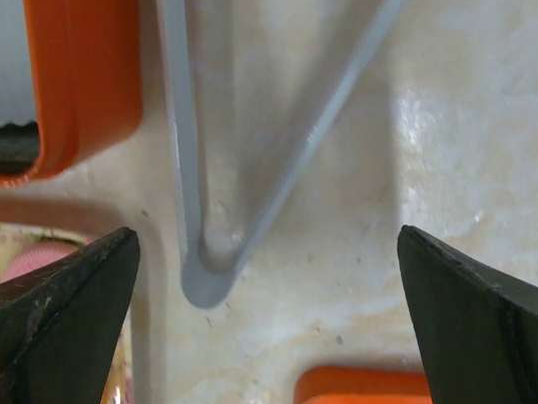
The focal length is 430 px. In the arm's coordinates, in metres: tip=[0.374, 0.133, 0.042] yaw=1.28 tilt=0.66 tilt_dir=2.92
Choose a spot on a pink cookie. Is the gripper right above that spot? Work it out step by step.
Pink cookie: pixel (39, 251)
Where the gripper would land: (272, 215)
Gap right in the picture ≈ -0.093 m
Gap up in the picture ≈ -0.015 m
Picture right, in the arm's axes = (cos(yaw), sin(yaw)) = (cos(1.28), sin(1.28)) = (0.287, 0.958)
Picture up, in the arm's axes = (-sin(yaw), cos(yaw)) = (-0.958, 0.287)
Move = gap right × picture right + gap up × picture up = -0.093 × (0.287, 0.958) + (-0.015) × (-0.958, 0.287) = (-0.012, -0.093) m
New position = tip + move = (0.374, 0.133) + (-0.012, -0.093) = (0.362, 0.040) m
Distance to move = √((-0.012)² + (-0.093)²) = 0.094 m
Lined up (within 0.02 m)? 0.094 ≥ 0.02, so no
